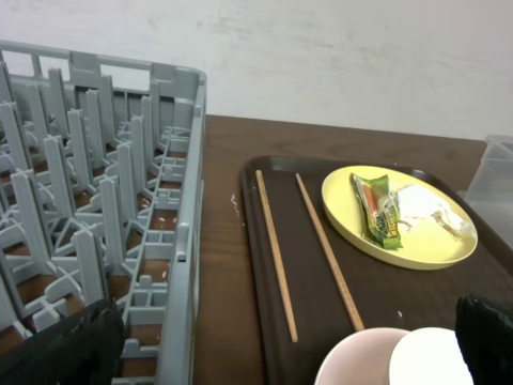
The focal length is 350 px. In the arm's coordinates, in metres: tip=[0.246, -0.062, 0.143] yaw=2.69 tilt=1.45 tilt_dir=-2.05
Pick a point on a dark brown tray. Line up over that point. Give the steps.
Dark brown tray: at (406, 298)
Going straight down, the gripper lands: below the image
Gap right in the image ≈ 0.146 m
Gap up in the image ≈ 0.153 m
Image right, in the arm's axes = (cos(yaw), sin(yaw)) = (cos(2.69), sin(2.69)) = (-0.900, 0.436)
Image up, in the arm's axes = (-sin(yaw), cos(yaw)) = (-0.436, -0.900)
Move = gap right * image right + gap up * image up = 0.146 * (-0.900, 0.436) + 0.153 * (-0.436, -0.900) = (-0.198, -0.074) m
New position = tip + move = (0.246, -0.062) + (-0.198, -0.074) = (0.048, -0.136) m
Length of the move = sqrt((-0.198)^2 + (-0.074)^2) = 0.211 m
Lined up to begin with (within 0.02 m)? 0.211 >= 0.02, so no
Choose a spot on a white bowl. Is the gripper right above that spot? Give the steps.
White bowl: at (357, 359)
Going straight down, the gripper lands: below the image
Gap right in the image ≈ 0.071 m
Gap up in the image ≈ 0.064 m
Image right, in the arm's axes = (cos(yaw), sin(yaw)) = (cos(2.69), sin(2.69)) = (-0.900, 0.436)
Image up, in the arm's axes = (-sin(yaw), cos(yaw)) = (-0.436, -0.900)
Move = gap right * image right + gap up * image up = 0.071 * (-0.900, 0.436) + 0.064 * (-0.436, -0.900) = (-0.092, -0.027) m
New position = tip + move = (0.246, -0.062) + (-0.092, -0.027) = (0.154, -0.089) m
Length of the move = sqrt((-0.092)^2 + (-0.027)^2) = 0.096 m
Lined up (within 0.02 m)? 0.096 >= 0.02, so no
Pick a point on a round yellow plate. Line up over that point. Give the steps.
Round yellow plate: at (430, 251)
Going straight down, the gripper lands: below the image
Gap right in the image ≈ 0.191 m
Gap up in the image ≈ 0.220 m
Image right, in the arm's axes = (cos(yaw), sin(yaw)) = (cos(2.69), sin(2.69)) = (-0.900, 0.436)
Image up, in the arm's axes = (-sin(yaw), cos(yaw)) = (-0.436, -0.900)
Move = gap right * image right + gap up * image up = 0.191 * (-0.900, 0.436) + 0.220 * (-0.436, -0.900) = (-0.268, -0.115) m
New position = tip + move = (0.246, -0.062) + (-0.268, -0.115) = (-0.022, -0.177) m
Length of the move = sqrt((-0.268)^2 + (-0.115)^2) = 0.292 m
Lined up to begin with (within 0.02 m)? 0.292 >= 0.02, so no
